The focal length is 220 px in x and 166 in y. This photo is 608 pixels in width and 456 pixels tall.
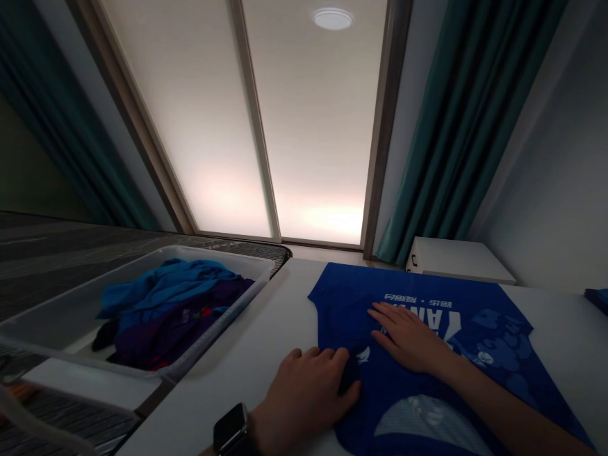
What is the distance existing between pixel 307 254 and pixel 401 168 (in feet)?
4.101

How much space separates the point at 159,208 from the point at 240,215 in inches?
29.51

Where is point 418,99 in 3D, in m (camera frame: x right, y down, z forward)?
(0.526, -0.797, 0.909)

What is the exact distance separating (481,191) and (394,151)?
0.576 m

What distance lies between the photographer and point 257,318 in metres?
0.461

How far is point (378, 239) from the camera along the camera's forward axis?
152.2 centimetres

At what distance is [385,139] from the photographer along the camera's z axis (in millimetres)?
1148

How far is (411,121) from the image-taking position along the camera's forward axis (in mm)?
983

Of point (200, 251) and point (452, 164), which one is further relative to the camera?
point (452, 164)

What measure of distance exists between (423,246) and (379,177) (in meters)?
0.629

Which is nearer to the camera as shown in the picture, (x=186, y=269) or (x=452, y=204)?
(x=186, y=269)

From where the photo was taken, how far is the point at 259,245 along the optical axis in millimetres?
1114

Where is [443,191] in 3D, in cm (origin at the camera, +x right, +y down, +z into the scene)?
(77.4, -27.3, 108.0)

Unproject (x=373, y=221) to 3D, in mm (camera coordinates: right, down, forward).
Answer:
(496, -64, 1501)

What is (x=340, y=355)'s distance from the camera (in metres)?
0.323

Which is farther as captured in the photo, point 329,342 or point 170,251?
point 170,251

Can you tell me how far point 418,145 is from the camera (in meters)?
0.990

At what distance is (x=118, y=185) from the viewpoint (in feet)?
6.895

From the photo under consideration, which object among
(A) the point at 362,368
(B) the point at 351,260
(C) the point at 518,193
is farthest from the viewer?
(B) the point at 351,260

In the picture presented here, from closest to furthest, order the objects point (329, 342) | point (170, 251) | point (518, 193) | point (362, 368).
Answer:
point (362, 368) < point (329, 342) < point (170, 251) < point (518, 193)

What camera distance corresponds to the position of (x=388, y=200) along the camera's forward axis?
51.61 inches

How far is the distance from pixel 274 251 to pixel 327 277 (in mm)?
540

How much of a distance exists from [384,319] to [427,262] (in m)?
0.848
